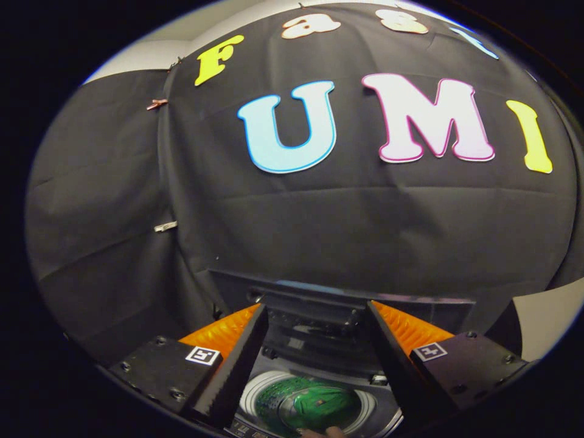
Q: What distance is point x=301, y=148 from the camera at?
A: That's 53.4 centimetres.
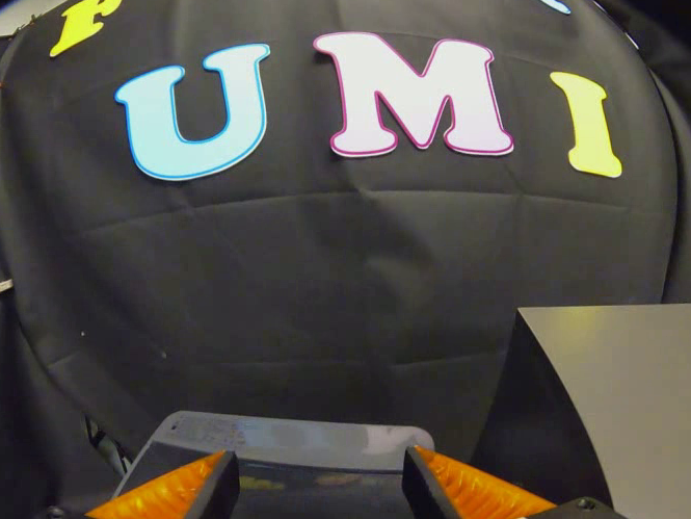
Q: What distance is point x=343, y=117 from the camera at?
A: That's 56.2 centimetres.
